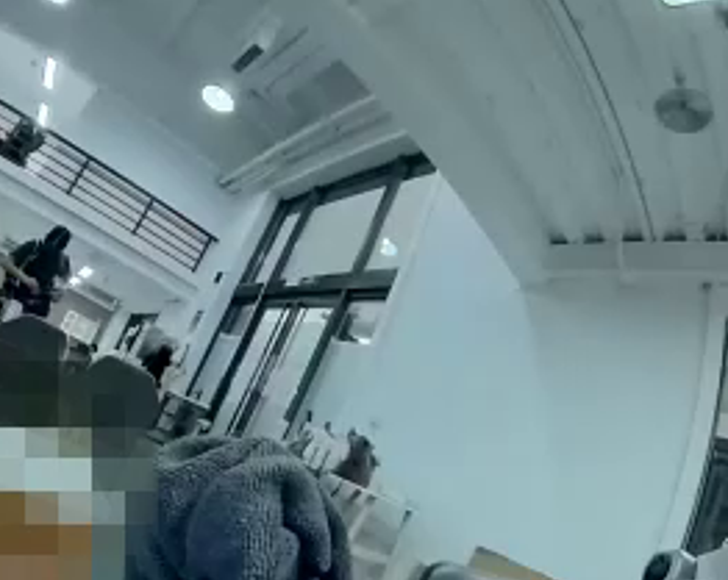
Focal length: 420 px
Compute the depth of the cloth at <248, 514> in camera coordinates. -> ~0.09 m
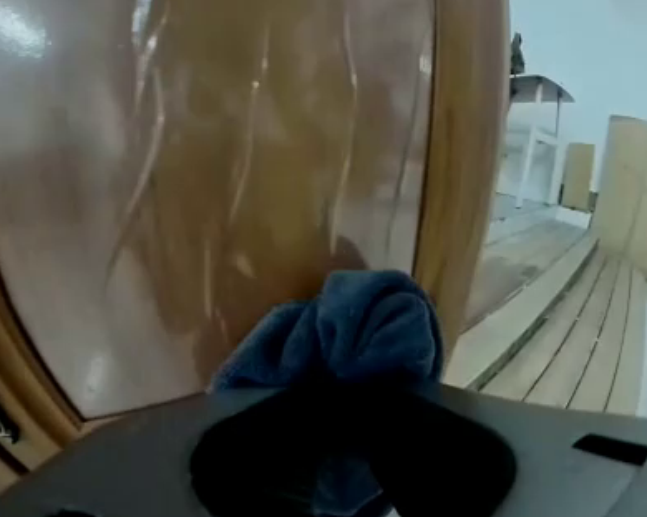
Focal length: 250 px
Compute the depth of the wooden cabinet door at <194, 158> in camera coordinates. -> ~0.07 m
